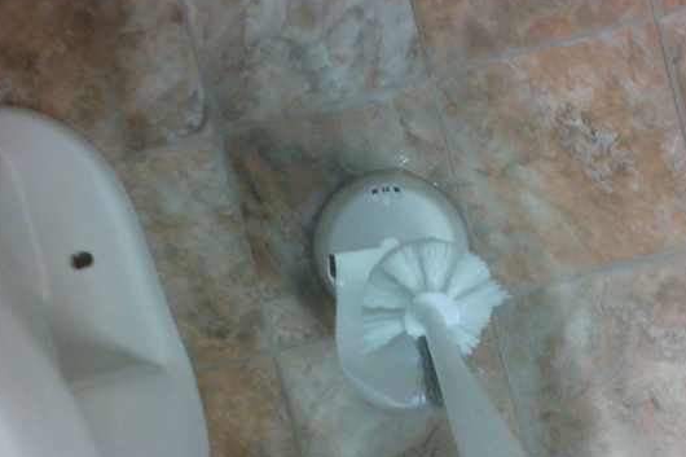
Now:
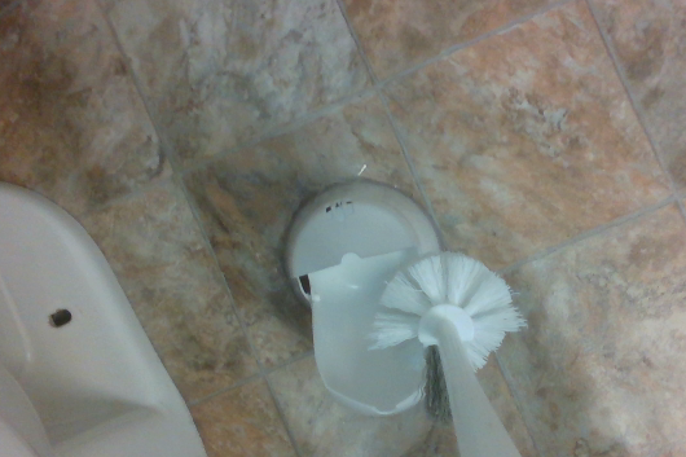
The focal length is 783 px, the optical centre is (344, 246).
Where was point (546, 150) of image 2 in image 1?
[592, 172]
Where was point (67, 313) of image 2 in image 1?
[89, 257]
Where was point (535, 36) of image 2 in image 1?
[600, 56]
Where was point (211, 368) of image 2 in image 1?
[223, 336]
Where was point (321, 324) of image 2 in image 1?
[344, 309]
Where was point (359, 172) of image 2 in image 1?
[400, 163]
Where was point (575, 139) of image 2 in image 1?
[622, 166]
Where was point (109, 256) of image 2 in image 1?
[135, 206]
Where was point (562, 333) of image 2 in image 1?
[577, 357]
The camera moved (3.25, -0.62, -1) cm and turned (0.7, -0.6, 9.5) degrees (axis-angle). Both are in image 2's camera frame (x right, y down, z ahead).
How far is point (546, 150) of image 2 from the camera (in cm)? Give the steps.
In image 1: (592, 172)
Lens distortion: small
Corrected for the turn = (592, 172) rotated by (-0.7, 0.6, -9.5) degrees = (586, 141)
Disparity in x = 586 − 546 = 40 px
Pixels from centre = 586 − 344 = 242 px
Depth = (focal length × move right − pixels from centre × move ahead) / disparity = (783 × 3.25 − 242 × (-1)) / 40 = (2544.75 − (-242)) / 40 = 2786.75 / 40 = 69.7 cm
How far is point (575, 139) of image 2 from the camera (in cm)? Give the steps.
In image 1: (622, 166)
Lens distortion: small
Corrected for the turn = (622, 166) rotated by (-0.7, 0.6, -9.5) degrees = (615, 130)
Disparity in x = 615 − 575 = 40 px
Pixels from centre = 615 − 344 = 271 px
Depth = (focal length × move right − pixels from centre × move ahead) / disparity = (783 × 3.25 − 271 × (-1)) / 40 = (2544.75 − (-271)) / 40 = 2815.75 / 40 = 70.4 cm
